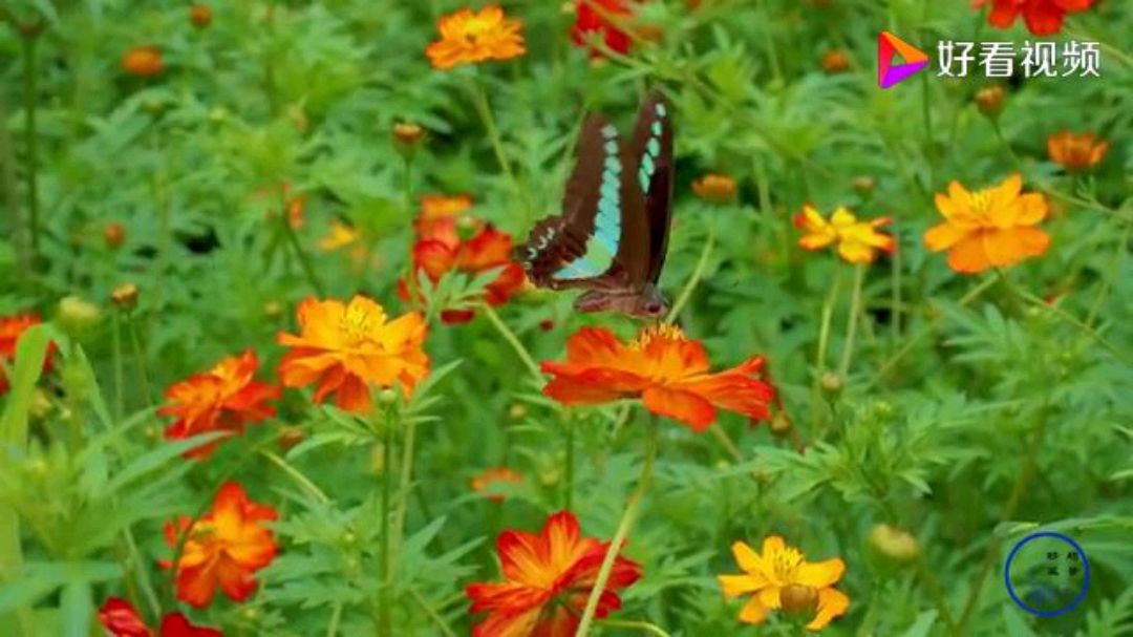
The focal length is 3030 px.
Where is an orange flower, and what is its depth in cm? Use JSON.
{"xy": [655, 376], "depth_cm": 68.1}
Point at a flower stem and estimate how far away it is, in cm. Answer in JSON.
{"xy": [31, 146], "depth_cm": 101.5}
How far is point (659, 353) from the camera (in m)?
0.68
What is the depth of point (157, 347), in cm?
96.8
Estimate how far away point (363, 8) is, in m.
1.17
